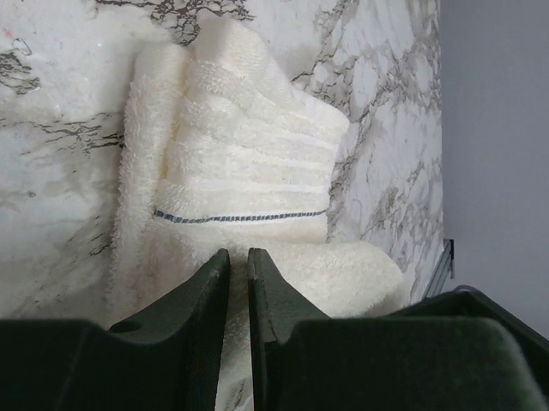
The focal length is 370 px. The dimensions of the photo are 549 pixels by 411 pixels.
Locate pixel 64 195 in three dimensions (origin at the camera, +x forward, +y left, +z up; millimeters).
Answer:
(115, 67, 3)

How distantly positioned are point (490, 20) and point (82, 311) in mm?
734

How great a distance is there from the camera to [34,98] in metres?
0.106

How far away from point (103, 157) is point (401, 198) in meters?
0.393

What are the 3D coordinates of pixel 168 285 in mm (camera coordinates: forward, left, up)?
(130, 38, -29)

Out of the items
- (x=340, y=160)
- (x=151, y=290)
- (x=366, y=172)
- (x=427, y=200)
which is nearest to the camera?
(x=151, y=290)

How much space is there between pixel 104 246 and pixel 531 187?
2.458 ft

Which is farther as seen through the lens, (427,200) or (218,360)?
(427,200)

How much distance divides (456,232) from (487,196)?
94mm

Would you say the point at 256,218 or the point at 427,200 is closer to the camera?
the point at 256,218

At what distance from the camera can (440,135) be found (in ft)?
2.194

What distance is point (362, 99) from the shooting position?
33.4 cm

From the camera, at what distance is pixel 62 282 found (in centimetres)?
11.5

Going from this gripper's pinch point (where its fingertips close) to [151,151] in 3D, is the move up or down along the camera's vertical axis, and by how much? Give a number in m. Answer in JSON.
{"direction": "up", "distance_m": 0.040}

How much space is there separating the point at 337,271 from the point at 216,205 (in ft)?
0.231

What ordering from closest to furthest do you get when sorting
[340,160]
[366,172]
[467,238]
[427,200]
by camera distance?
1. [340,160]
2. [366,172]
3. [427,200]
4. [467,238]

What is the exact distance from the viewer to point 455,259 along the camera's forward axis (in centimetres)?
78.7

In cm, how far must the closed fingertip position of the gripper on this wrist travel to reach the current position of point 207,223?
1.8

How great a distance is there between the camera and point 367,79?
0.343 m

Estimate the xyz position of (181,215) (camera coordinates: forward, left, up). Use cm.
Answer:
(13.7, 3.5, -0.4)

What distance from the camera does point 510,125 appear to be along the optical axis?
65.6cm

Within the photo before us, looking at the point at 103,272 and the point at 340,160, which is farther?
the point at 340,160

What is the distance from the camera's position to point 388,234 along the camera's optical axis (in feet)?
1.381

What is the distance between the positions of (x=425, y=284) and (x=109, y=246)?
1.919 feet

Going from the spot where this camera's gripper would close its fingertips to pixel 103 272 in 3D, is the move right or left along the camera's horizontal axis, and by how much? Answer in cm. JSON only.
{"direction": "left", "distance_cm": 4.5}

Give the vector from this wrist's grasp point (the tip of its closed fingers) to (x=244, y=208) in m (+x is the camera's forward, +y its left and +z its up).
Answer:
(0.015, -0.001, 0.019)

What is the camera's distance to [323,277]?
17.4 centimetres
